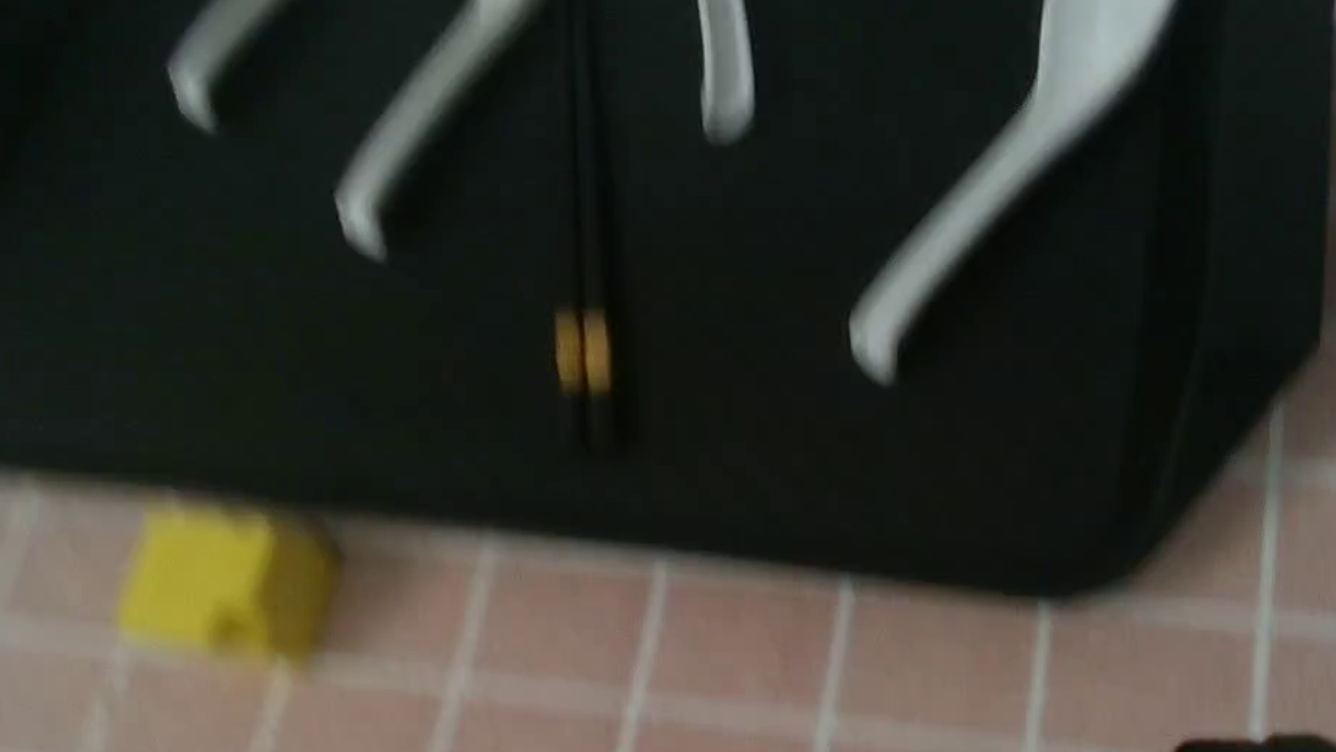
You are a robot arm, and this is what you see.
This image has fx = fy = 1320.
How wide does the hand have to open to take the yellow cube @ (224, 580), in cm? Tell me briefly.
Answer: The yellow cube @ (224, 580): about 5.3cm.
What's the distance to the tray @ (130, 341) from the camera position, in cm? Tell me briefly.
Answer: Depth: 41.2cm.
